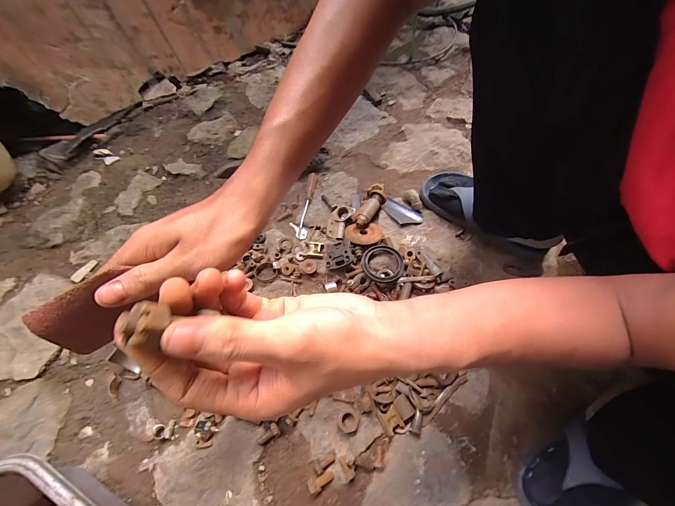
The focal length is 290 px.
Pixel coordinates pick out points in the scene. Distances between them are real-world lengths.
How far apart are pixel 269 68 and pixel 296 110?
0.739 meters

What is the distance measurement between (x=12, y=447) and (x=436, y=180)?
2.583 ft

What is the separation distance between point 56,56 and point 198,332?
809 millimetres

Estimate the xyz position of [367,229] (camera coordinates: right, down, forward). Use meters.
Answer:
(0.057, -0.045, 0.569)

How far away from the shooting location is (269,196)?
8.97 inches

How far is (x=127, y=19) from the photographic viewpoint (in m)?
0.644

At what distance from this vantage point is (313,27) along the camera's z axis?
228 mm

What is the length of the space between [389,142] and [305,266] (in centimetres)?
36.4

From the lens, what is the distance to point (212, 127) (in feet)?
2.237

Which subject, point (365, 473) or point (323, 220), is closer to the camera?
point (365, 473)

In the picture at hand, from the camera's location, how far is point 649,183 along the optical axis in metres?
0.229

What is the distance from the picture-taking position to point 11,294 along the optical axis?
0.503 meters

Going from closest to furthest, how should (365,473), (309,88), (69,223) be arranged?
(309,88) → (365,473) → (69,223)

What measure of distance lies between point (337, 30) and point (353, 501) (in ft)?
1.721

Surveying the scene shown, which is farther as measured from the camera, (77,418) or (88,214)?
(88,214)

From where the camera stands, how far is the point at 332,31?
0.225 metres

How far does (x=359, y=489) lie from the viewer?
393mm

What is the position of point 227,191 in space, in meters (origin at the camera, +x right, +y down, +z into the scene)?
(-0.083, -0.047, 0.221)

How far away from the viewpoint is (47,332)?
182 mm

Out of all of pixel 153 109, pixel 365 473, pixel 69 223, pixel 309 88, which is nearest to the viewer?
pixel 309 88

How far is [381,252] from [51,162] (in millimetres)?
725

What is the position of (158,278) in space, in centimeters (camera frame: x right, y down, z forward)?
(-11.7, 1.7, 19.2)

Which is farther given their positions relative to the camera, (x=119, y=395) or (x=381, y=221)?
(x=381, y=221)
